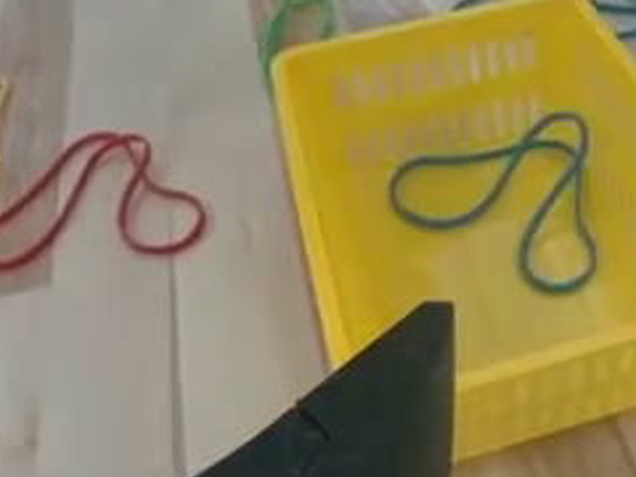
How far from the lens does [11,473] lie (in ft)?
0.91

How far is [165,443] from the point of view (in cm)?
27.3

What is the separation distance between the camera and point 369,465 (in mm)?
66

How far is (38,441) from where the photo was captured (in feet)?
0.93

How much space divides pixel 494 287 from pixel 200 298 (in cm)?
10.2

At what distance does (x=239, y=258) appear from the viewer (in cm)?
32.1

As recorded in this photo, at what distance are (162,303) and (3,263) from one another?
6.9 cm

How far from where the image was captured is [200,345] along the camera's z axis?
296 mm

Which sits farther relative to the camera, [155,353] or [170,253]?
[170,253]

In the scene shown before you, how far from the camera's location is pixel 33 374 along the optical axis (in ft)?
0.99

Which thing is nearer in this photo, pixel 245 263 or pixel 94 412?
pixel 94 412

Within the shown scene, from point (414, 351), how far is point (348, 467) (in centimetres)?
2.5

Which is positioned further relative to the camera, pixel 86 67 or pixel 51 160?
pixel 86 67

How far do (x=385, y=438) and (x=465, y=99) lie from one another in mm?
257

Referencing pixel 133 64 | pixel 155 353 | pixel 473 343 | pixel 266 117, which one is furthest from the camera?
pixel 133 64

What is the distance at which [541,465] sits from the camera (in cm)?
23.9

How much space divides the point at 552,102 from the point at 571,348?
0.14 m

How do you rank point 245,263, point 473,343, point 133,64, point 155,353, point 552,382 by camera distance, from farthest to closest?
point 133,64
point 245,263
point 155,353
point 473,343
point 552,382

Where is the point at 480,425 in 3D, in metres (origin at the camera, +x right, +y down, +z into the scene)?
(0.043, 0.049, 0.227)

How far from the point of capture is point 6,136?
0.40 meters

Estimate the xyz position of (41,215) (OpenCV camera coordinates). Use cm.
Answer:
(-10.5, -0.9, 35.8)

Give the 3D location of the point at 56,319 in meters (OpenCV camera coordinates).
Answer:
(-0.087, 0.027, 0.317)

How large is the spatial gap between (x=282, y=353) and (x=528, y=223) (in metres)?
0.10
